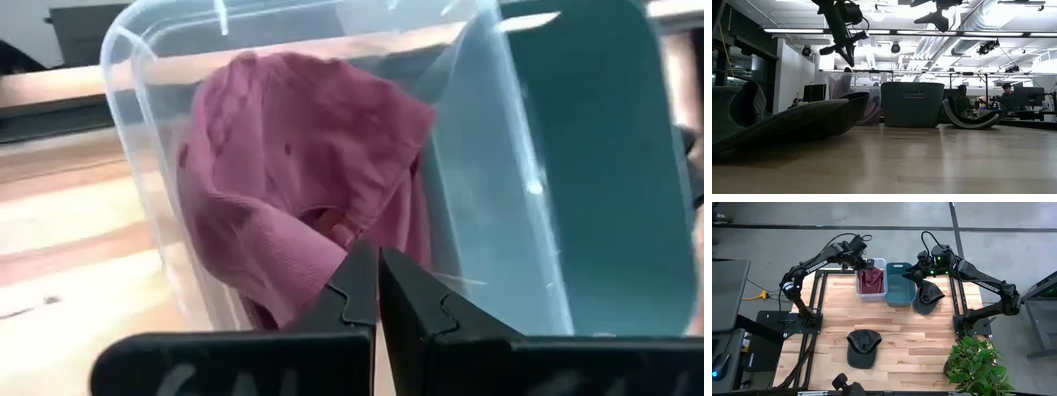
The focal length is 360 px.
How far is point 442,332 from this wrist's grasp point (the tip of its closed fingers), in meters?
0.051

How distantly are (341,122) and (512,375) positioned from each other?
21.0 centimetres

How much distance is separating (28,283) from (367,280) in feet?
0.969

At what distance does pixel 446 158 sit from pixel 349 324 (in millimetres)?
202

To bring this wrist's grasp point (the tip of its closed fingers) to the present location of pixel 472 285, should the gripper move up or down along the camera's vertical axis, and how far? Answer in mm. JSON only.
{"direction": "down", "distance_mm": 42}

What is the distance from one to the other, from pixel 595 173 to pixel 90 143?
433 millimetres

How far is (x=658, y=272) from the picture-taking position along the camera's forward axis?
0.310m

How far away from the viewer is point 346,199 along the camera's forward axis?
0.810ft

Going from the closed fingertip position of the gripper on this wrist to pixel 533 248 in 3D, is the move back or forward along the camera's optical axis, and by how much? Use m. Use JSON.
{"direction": "forward", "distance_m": 0.099}

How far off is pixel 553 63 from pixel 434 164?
0.582ft

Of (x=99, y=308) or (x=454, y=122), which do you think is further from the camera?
(x=99, y=308)

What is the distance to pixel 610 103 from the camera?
31.0cm

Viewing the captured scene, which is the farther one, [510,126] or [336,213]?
[336,213]

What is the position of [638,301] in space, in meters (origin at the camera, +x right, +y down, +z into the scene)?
(0.258, 0.092, 0.320)

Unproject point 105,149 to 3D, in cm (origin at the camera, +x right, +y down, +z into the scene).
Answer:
(-18.6, -3.8, 26.4)

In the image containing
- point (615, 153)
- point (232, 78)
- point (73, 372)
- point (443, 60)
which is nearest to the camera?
point (232, 78)

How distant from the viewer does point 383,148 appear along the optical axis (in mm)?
240

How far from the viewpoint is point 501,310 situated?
0.789ft

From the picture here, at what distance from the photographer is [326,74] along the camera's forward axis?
0.713ft

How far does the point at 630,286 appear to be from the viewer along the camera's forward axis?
32.9 centimetres

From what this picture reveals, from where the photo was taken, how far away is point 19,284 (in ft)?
0.821

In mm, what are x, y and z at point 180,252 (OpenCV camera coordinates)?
(-138, 41, 281)

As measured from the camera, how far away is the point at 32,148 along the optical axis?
0.251m

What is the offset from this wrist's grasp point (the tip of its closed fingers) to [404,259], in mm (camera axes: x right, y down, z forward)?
(3, -4, -18)

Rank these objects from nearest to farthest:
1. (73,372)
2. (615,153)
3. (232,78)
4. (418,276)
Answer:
1. (418,276)
2. (232,78)
3. (73,372)
4. (615,153)

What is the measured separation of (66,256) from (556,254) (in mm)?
452

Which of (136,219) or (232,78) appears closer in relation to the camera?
(232,78)
